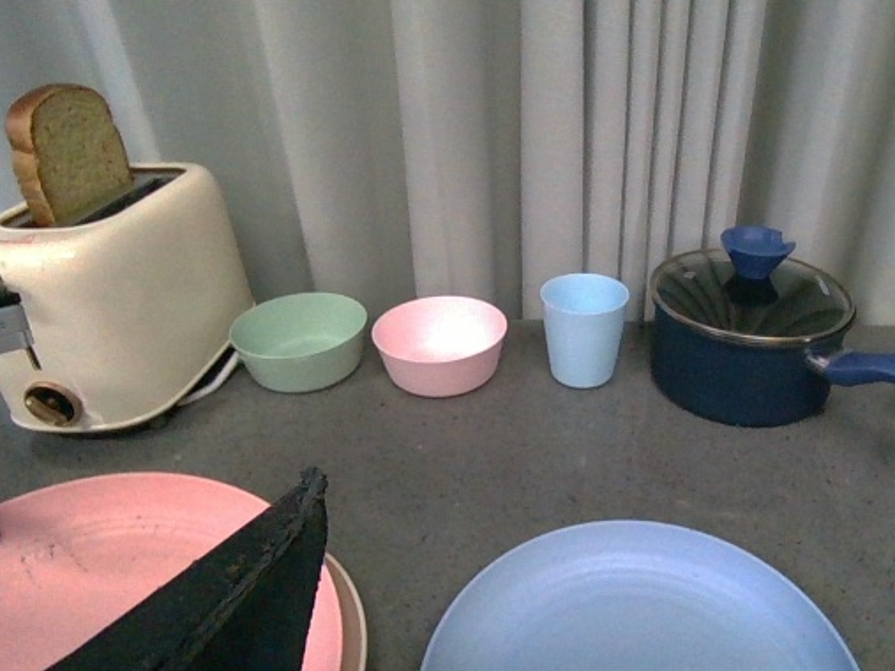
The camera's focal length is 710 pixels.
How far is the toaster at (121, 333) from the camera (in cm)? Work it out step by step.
Actual size ≈ 15.4 cm
Opposite edges: (85, 220), (148, 418)
Apparent size = √((148 − 85)² + (418 − 220)²) = 208 px
Depth = focal length × actual size ÷ apparent size = 710 × 15.4 ÷ 208 = 52.6 cm
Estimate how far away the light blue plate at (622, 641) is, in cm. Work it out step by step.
Actual size ≈ 21.6 cm
Opposite edges: (431, 640), (842, 640)
Apparent size = 842 − 431 = 411 px
Depth = focal length × actual size ÷ apparent size = 710 × 21.6 ÷ 411 = 37.3 cm
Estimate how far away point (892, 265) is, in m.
0.705
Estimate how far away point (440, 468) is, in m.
0.525
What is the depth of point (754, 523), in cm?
48.1
